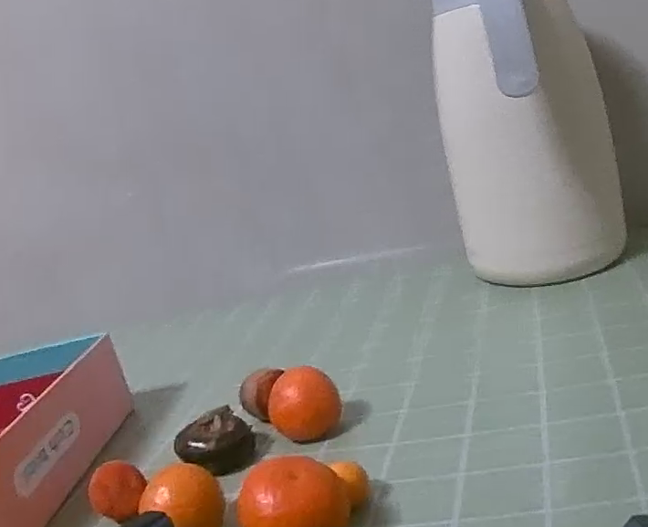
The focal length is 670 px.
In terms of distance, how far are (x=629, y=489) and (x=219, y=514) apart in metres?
0.168

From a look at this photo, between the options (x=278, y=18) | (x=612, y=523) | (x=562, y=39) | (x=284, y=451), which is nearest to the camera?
(x=612, y=523)

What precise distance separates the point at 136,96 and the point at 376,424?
0.481 metres

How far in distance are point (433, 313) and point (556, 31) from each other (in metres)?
0.221

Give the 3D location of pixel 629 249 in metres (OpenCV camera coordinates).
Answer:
(0.240, -0.016, 0.503)

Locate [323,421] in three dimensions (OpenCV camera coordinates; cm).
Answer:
(-0.1, 8.0, 33.9)

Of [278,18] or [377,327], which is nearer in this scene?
[377,327]

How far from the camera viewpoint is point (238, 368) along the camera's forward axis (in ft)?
1.583

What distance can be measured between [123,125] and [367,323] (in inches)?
14.41

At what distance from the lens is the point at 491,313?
452 millimetres

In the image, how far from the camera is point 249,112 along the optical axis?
0.649 metres

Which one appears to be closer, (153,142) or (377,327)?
(377,327)

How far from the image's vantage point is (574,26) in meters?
0.450

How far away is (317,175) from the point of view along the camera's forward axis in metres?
0.645

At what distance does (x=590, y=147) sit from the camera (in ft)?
1.485

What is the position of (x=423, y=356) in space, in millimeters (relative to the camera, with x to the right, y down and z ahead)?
(62, 57, 417)

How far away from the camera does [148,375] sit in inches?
20.69

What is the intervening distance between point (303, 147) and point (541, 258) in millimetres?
267

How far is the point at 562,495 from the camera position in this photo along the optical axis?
24.0cm

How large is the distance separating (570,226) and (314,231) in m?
0.272

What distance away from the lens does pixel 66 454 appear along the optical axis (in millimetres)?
365

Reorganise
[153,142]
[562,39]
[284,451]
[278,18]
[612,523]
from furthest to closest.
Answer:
[153,142] → [278,18] → [562,39] → [284,451] → [612,523]

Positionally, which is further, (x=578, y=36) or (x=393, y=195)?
(x=393, y=195)
